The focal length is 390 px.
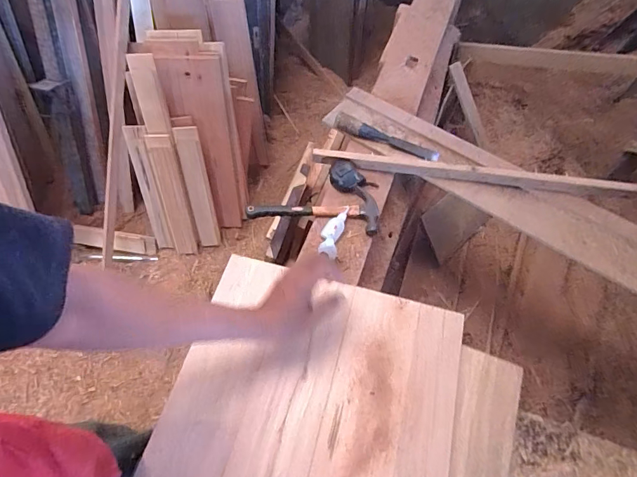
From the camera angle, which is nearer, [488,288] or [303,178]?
[303,178]

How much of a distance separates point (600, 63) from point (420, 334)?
1.594m

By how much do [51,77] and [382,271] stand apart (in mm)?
1355

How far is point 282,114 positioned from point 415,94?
1.051m

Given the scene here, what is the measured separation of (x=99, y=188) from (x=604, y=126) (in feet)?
8.190

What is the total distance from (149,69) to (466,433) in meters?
1.246

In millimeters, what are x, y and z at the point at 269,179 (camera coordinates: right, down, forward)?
(-227, -275, 1844)

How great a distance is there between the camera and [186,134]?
130.6 centimetres

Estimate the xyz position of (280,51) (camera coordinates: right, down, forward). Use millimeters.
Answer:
(-206, -1001, 2110)

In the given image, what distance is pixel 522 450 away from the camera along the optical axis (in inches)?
23.21

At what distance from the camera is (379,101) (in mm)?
1021

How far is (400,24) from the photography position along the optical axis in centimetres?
130.3

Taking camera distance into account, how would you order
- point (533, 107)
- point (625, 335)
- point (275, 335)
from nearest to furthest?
1. point (275, 335)
2. point (625, 335)
3. point (533, 107)

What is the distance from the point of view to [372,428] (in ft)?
1.815

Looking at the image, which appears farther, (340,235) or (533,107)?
(533,107)

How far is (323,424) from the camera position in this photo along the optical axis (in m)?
0.555

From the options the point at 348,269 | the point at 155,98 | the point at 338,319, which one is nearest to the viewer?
the point at 338,319

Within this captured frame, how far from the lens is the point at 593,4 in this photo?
216.0 centimetres

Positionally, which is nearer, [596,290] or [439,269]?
[439,269]

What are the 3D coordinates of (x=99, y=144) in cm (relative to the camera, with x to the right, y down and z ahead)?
(-88.5, -37.9, 159.4)

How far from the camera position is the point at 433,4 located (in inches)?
53.53

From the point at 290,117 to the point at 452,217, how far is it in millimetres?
1131

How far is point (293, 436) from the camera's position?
54.6cm
